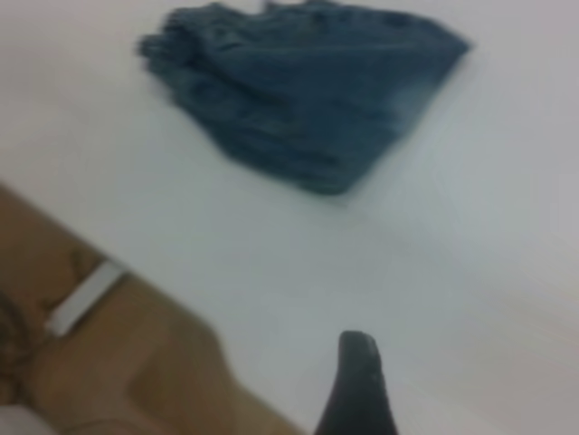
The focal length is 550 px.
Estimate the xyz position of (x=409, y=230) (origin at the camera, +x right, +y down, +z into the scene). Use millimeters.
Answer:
(107, 7, 477)

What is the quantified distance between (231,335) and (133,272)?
10.4 cm

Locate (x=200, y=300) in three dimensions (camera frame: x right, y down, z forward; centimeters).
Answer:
(-7.0, 6.4, 45.4)

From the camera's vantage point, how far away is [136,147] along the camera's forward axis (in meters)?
0.54

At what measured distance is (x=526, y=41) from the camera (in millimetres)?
584

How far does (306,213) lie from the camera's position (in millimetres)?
491

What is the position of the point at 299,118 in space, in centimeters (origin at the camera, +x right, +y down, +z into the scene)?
(1.4, -10.2, 53.8)

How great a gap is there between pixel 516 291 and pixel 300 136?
0.770 feet

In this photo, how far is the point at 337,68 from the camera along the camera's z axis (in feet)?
1.78

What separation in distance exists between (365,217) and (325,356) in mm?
130

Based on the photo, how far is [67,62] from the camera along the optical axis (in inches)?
23.73

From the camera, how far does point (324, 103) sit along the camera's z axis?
0.54m

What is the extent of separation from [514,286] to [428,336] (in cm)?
8.3

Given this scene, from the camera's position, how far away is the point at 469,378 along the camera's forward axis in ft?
1.35

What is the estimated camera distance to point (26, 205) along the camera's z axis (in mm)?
512

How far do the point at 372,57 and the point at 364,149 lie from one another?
0.320 feet

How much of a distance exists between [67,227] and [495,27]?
48.3cm

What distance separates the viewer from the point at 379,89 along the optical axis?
53.9cm
